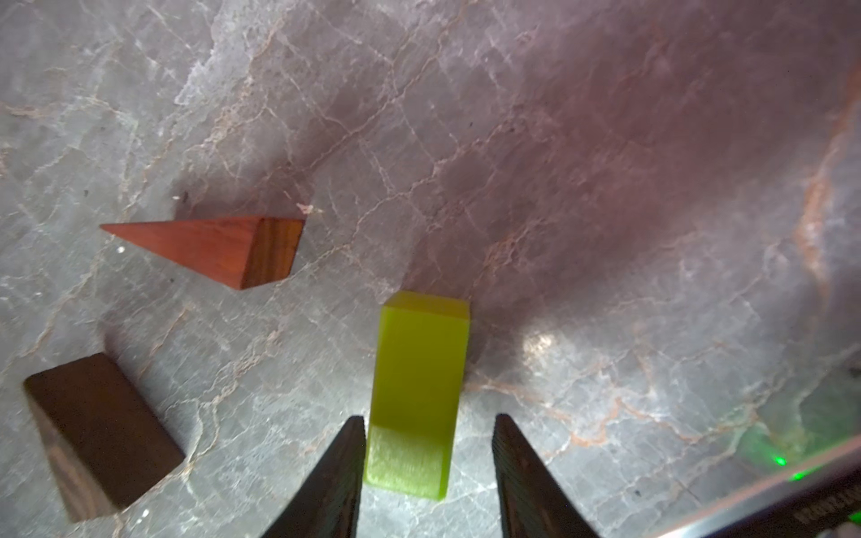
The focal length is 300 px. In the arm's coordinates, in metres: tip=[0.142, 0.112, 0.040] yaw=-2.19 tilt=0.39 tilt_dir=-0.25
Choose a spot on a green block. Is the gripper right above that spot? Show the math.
Green block: pixel (423, 322)
Spot straight below the gripper: (430, 421)
Gap right in the image ≈ -0.003 m
Gap up in the image ≈ 0.031 m
Image right, in the arm's axes = (cos(yaw), sin(yaw)) = (cos(-2.19), sin(-2.19)) = (-0.580, -0.814)
Image up, in the arm's axes = (-sin(yaw), cos(yaw)) = (0.814, -0.580)
Move = gap right * image right + gap up * image up = -0.003 * (-0.580, -0.814) + 0.031 * (0.814, -0.580) = (0.027, -0.016) m
Target = tip + move = (0.142, 0.112) + (0.027, -0.016) = (0.169, 0.096) m
Distance to move = sqrt(0.027^2 + (-0.016)^2) = 0.031 m
Lined up (within 0.02 m)? 0.031 >= 0.02, so no
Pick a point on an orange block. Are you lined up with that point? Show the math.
Orange block: pixel (240, 251)
Spot straight below the gripper: (430, 421)
Gap right in the image ≈ -0.067 m
Gap up in the image ≈ 0.053 m
Image right, in the arm's axes = (cos(yaw), sin(yaw)) = (cos(-2.19), sin(-2.19)) = (-0.580, -0.814)
Image up, in the arm's axes = (-sin(yaw), cos(yaw)) = (0.814, -0.580)
Move = gap right * image right + gap up * image up = -0.067 * (-0.580, -0.814) + 0.053 * (0.814, -0.580) = (0.082, 0.024) m
Target = tip + move = (0.142, 0.112) + (0.082, 0.024) = (0.224, 0.136) m
Distance to move = sqrt(0.082^2 + 0.024^2) = 0.085 m
Lined up (within 0.02 m)? 0.085 >= 0.02, so no
